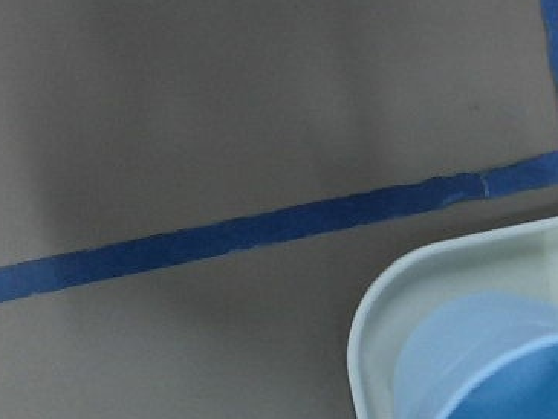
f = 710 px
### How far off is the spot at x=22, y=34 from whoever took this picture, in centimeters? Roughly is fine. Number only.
20

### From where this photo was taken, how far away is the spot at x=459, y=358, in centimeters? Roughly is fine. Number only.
15

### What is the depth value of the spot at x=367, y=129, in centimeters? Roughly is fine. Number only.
21

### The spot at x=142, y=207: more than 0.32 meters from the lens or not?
No.

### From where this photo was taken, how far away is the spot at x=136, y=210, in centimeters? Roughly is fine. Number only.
21

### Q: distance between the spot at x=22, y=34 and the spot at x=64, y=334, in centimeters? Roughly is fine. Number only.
8

